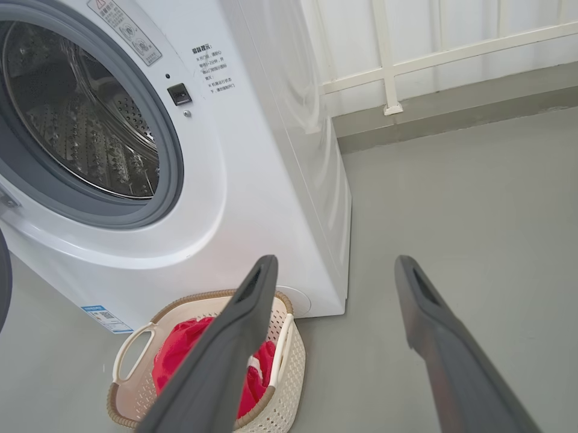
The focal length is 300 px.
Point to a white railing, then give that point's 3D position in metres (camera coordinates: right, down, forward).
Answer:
(427,62), at (0.527, -0.592, 1.120)

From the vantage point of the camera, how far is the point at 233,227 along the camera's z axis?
0.477 m

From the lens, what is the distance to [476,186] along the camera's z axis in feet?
2.522

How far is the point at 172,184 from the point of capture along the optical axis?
46.8 cm

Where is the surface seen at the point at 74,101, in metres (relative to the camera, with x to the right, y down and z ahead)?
(-0.503, -0.269, 0.778)

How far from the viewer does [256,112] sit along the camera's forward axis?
0.361 metres

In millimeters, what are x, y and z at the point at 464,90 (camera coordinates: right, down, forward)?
(709, -514, 1161)

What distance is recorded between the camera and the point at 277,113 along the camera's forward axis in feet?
1.304

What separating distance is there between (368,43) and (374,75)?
11.7 centimetres

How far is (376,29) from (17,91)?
3.504 ft

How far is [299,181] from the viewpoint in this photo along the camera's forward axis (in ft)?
1.442

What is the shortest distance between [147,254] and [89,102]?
472 millimetres

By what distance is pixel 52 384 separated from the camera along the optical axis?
755mm

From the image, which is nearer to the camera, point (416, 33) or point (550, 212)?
point (550, 212)

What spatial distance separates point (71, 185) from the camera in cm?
59.7

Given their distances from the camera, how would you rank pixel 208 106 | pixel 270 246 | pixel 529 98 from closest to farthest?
pixel 208 106 < pixel 270 246 < pixel 529 98

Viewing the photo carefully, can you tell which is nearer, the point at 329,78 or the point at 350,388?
the point at 350,388

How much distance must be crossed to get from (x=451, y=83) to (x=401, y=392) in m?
1.236
